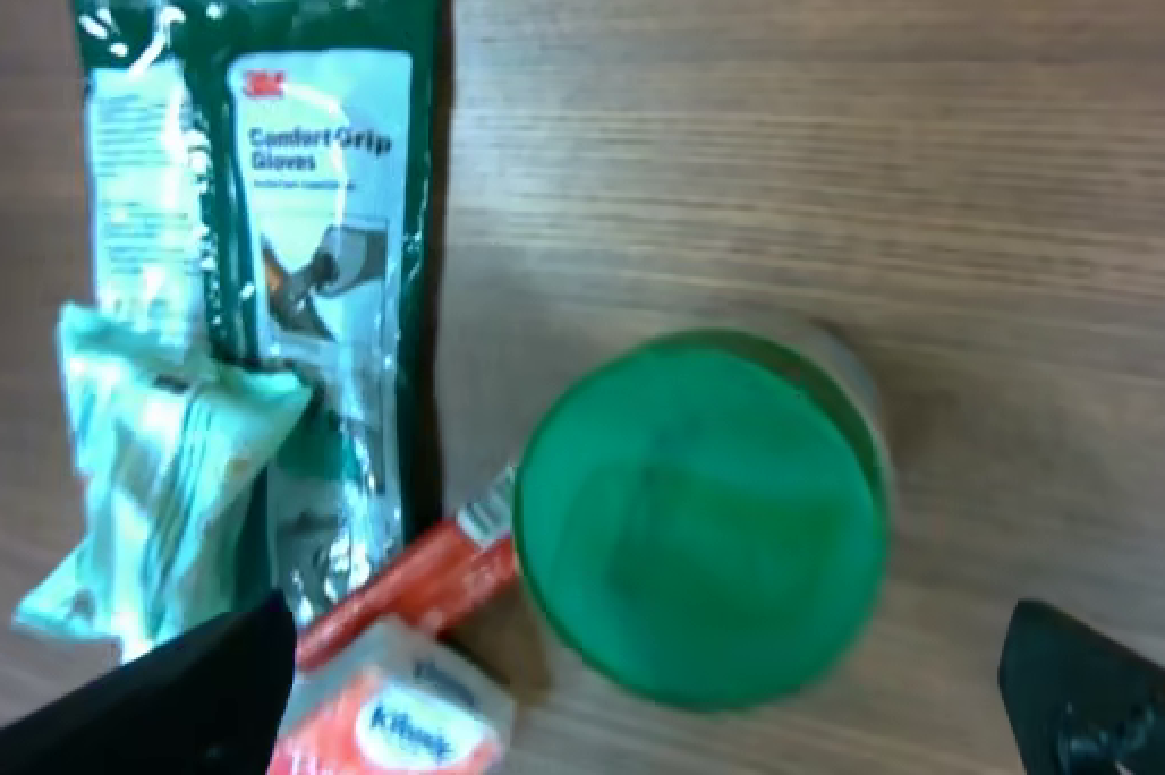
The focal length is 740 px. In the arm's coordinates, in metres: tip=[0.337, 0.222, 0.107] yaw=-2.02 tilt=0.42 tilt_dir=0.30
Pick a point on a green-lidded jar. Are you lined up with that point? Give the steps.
Green-lidded jar: at (703, 499)
Where the gripper would land: (702, 547)
Error right in the picture ≈ -0.001 m
Error up in the picture ≈ 0.009 m
Picture right, in the arm's axes = (cos(yaw), sin(yaw)) = (cos(-2.02), sin(-2.02)) = (-0.434, -0.901)
Picture up, in the arm's axes = (-sin(yaw), cos(yaw)) = (0.901, -0.434)
Move = error right × picture right + error up × picture up = -0.001 × (-0.434, -0.901) + 0.009 × (0.901, -0.434) = (0.009, -0.003) m
Target = tip + move = (0.337, 0.222) + (0.009, -0.003) = (0.346, 0.219) m
Length of the move = √(0.009² + (-0.003)²) = 0.009 m
Lined up (within 0.02 m)? 0.009 < 0.02, so yes
